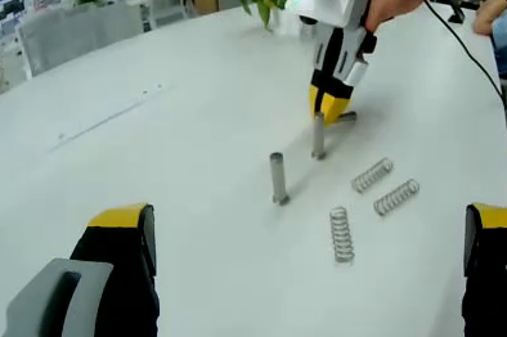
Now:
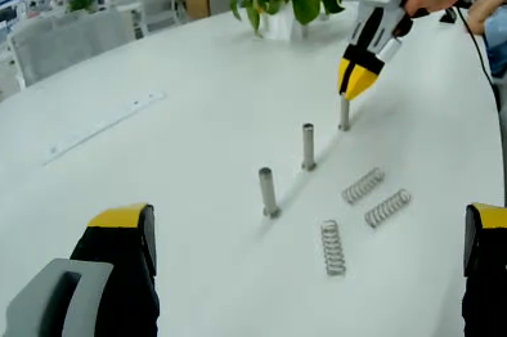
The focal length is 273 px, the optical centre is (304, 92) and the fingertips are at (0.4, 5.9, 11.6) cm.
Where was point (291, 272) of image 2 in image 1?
[299, 258]
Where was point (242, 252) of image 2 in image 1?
[250, 239]
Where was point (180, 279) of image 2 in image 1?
[185, 268]
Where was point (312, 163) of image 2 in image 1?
[321, 152]
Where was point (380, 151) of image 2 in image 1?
[386, 144]
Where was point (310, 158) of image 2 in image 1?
[320, 147]
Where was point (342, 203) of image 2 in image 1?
[352, 192]
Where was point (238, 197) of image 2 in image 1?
[247, 184]
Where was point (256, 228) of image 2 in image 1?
[265, 215]
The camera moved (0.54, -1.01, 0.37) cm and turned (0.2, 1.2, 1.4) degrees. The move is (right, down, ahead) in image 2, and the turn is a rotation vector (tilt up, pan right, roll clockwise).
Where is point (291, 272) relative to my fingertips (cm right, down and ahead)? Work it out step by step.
Same point in image 1: (299, 258)
Lens distortion: too large to triangulate
Depth by eye ≈ 19.2 cm
Right of the camera ≈ -1.1 cm
Down from the camera ≈ 15.1 cm
Offset = (right, down, depth) - fingertips = (-1.1, 15.1, 19.2) - (0.4, 5.9, 11.6) = (-1.5, 9.2, 7.6) cm
Between the fingers? no
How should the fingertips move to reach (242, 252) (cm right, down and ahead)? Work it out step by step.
Same point in image 1: (250, 239)
Lens distortion: too large to triangulate
Depth by eye ≈ 20.9 cm
Right of the camera ≈ -5.5 cm
Down from the camera ≈ 14.4 cm
Offset = (right, down, depth) - fingertips = (-5.5, 14.4, 20.9) - (0.4, 5.9, 11.6) = (-5.9, 8.5, 9.3) cm
Between the fingers? no
